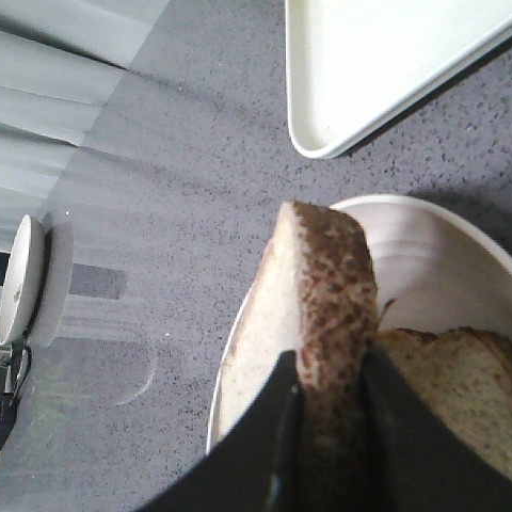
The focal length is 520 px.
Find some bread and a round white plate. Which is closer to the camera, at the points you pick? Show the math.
Bread: at (473, 378), depth ≈ 15.2 cm
Round white plate: at (13, 328), depth ≈ 81.6 cm
Depths: 15.2 < 81.6
Closer to the camera: bread
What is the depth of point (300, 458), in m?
0.089
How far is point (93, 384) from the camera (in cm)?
51.3
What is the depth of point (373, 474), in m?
0.092
